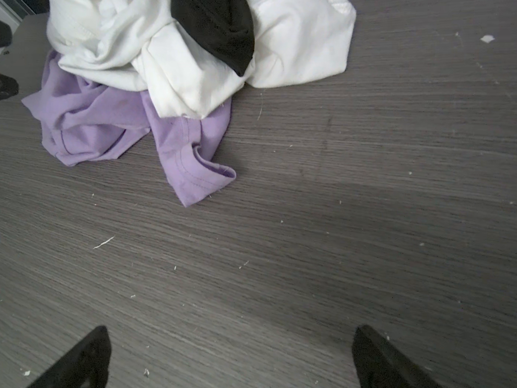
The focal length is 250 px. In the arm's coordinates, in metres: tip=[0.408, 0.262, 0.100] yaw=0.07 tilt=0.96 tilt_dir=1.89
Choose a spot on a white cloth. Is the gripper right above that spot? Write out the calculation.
White cloth: pixel (164, 47)
Going straight down, the gripper lands at: (275, 330)
Offset right in the picture ~ -0.054 m
Offset up in the picture ~ 0.182 m
Picture right, in the arm's axes = (cos(yaw), sin(yaw)) = (cos(0.07), sin(0.07)) = (0.998, 0.070)
Picture up, in the arm's axes = (-sin(yaw), cos(yaw)) = (-0.070, 0.998)
Move = offset right * picture right + offset up * picture up = -0.054 * (0.998, 0.070) + 0.182 * (-0.070, 0.998) = (-0.067, 0.178) m
New position = tip + move = (0.408, 0.262) + (-0.067, 0.178) = (0.341, 0.440) m
Distance to move = sqrt((-0.067)**2 + 0.178**2) = 0.190 m
Lined up (within 0.02 m)? 0.190 >= 0.02, so no
